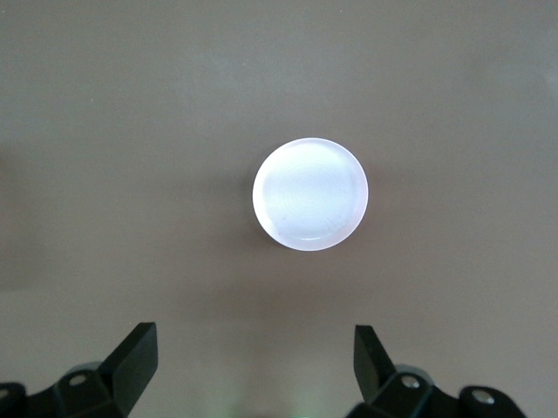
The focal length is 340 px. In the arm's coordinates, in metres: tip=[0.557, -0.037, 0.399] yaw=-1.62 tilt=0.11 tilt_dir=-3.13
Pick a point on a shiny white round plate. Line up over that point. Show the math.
Shiny white round plate: pixel (310, 186)
Going straight down, the gripper lands at: (270, 192)
Offset right in the image ≈ 0.066 m
Offset up in the image ≈ 0.008 m
Image right, in the arm's axes = (cos(yaw), sin(yaw)) = (cos(-1.62), sin(-1.62)) = (-0.049, -0.999)
Image up, in the arm's axes = (-sin(yaw), cos(yaw)) = (0.999, -0.049)
Move = offset right × image right + offset up × image up = 0.066 × (-0.049, -0.999) + 0.008 × (0.999, -0.049) = (0.005, -0.066) m
Goal = tip + move = (0.557, -0.037) + (0.005, -0.066) = (0.562, -0.103) m
Length of the move = √(0.005² + (-0.066)²) = 0.066 m
Already lined up (within 0.02 m)? 0.066 ≥ 0.02, so no
